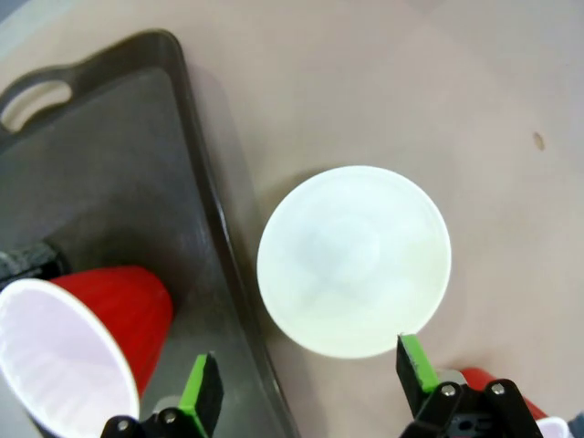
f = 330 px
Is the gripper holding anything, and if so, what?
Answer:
The gripper's open fingers don't appear to be holding anything.
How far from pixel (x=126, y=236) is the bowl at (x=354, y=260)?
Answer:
Straight line: 0.161 m.
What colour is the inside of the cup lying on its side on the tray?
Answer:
White
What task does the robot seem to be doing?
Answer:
Tidying or moving tableware
